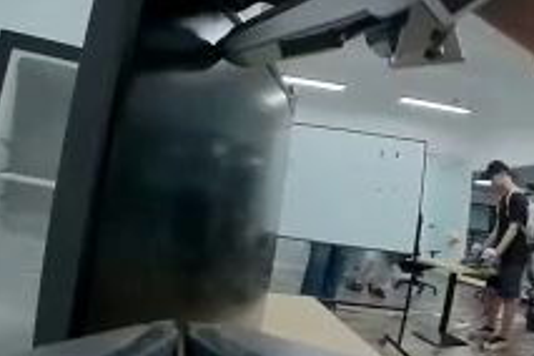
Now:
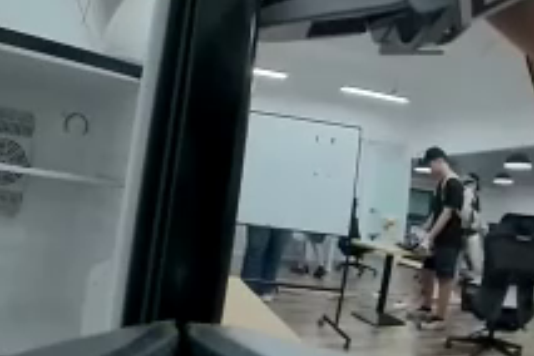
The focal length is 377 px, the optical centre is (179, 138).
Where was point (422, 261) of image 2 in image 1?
[486, 280]
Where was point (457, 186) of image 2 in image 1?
[521, 200]
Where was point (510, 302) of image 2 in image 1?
out of view
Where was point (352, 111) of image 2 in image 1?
[414, 124]
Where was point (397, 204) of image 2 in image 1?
[458, 219]
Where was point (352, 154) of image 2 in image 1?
[418, 168]
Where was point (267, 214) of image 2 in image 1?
[329, 231]
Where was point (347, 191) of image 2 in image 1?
[412, 207]
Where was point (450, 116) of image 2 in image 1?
[511, 127]
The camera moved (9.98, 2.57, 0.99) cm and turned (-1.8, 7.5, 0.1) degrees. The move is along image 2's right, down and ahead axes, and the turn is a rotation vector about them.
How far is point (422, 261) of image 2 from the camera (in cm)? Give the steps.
Match in image 1: (486, 280)
Lens distortion: too large to triangulate
Depth ≈ 327.5 cm
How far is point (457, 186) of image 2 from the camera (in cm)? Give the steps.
Match in image 1: (521, 200)
Lens distortion: too large to triangulate
Depth ≈ 297.6 cm
